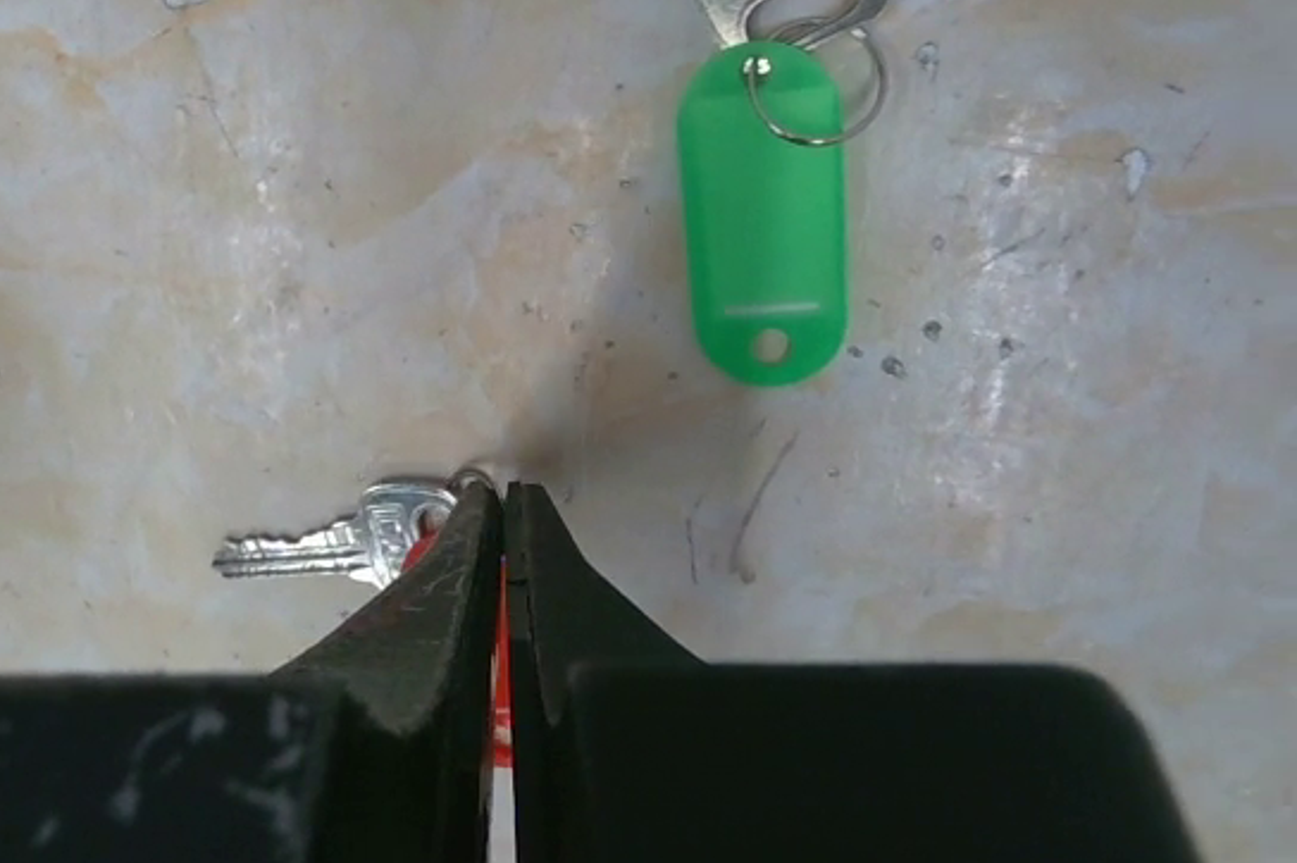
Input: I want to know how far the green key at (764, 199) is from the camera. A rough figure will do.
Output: ~13 centimeters.
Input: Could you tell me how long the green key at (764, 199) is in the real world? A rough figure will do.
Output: ~5 centimeters.
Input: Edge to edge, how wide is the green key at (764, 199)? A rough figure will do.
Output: ~2 centimeters.
